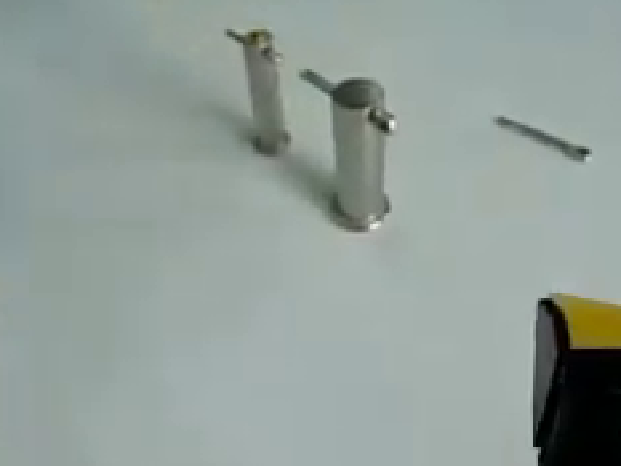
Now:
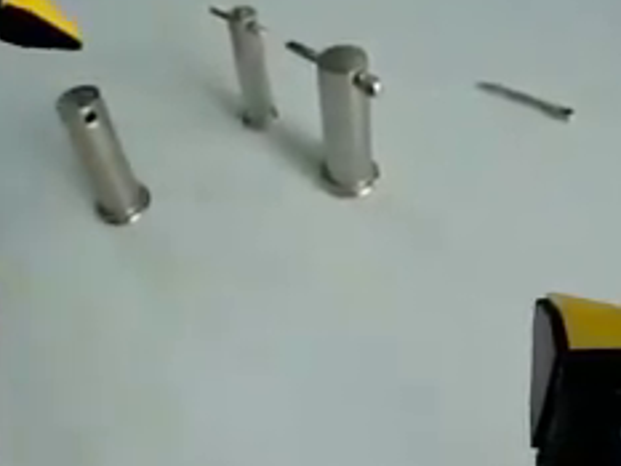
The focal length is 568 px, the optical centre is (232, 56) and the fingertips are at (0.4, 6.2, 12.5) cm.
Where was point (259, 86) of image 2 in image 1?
[272, 112]
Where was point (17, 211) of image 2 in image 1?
[22, 225]
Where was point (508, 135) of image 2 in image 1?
[522, 172]
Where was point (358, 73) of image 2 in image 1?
[374, 109]
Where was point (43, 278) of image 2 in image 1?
[44, 288]
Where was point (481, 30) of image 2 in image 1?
[499, 59]
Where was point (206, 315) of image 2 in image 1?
[207, 341]
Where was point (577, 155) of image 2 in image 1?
[592, 193]
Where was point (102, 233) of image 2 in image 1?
[106, 248]
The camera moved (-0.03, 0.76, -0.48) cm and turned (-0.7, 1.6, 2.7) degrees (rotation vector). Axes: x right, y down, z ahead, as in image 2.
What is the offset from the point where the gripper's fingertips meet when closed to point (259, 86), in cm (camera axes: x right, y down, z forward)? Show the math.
In image 1: (272, 112)
Lens distortion: small
Without the rotation = (272, 112) rotated by (0.7, -1.6, -2.7) degrees = (258, 103)
Parallax in y = 103 - 86 = 17 px
Pixels from centre = 103 - 56 = 47 px
Depth = (focal length × move down - pixels from centre × move ahead) / parallax = (568 × 0.76 - 47 × (-0.48)) / 17 = (431.68 - (-22.56)) / 17 = 454.24 / 17 = 26.7 cm
Right of the camera = (x - centre x) × depth / focal length = (259 - 232) × 26.7 / 568 = 1.3 cm
Down from the camera = (y - centre y) × depth / focal length = (86 - 56) × 26.7 / 568 = 1.4 cm
From the fingertips = (right, down, depth) - fingertips = (1.3, 1.4, 26.7) - (0.4, 6.2, 12.5) = (0.9, -4.8, 14.2) cm
Between the fingers? no
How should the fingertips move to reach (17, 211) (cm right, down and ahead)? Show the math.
In image 1: (22, 225)
Lens distortion: too large to triangulate
Depth by eye ≈ 25.9 cm
Right of the camera ≈ -10.6 cm
Down from the camera ≈ 7.7 cm
From the fingertips = (right, down, depth) - fingertips = (-10.6, 7.7, 25.9) - (0.4, 6.2, 12.5) = (-11.0, 1.5, 13.4) cm
Between the fingers? no
